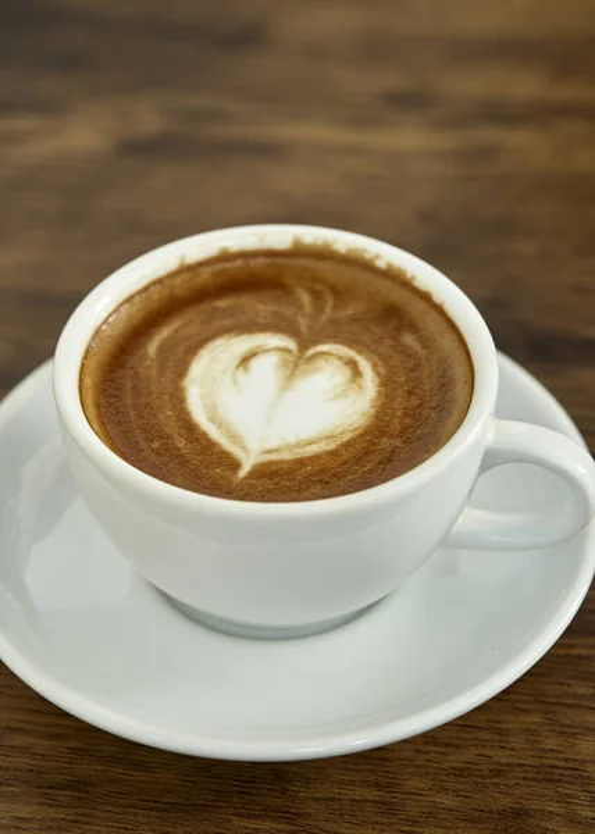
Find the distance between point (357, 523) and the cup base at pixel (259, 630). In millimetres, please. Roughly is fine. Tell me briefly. Straight-line distance, point (357, 523) to the cup base at pixel (259, 630): 45mm.
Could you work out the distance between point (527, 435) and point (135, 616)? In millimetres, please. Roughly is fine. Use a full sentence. The distance from point (527, 435) to point (135, 616) is 96mm.
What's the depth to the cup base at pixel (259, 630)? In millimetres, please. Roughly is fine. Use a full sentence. From the lens, the cup base at pixel (259, 630) is about 361mm away.
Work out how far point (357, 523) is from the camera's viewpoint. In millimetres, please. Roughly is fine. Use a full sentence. The depth of point (357, 523) is 331mm.
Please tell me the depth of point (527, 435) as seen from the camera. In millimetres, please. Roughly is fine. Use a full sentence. Point (527, 435) lies at roughly 354mm from the camera.
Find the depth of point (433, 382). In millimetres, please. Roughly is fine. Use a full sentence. Point (433, 382) lies at roughly 374mm from the camera.
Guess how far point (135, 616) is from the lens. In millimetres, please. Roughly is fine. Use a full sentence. In this image, the depth of point (135, 616) is roughly 366mm.
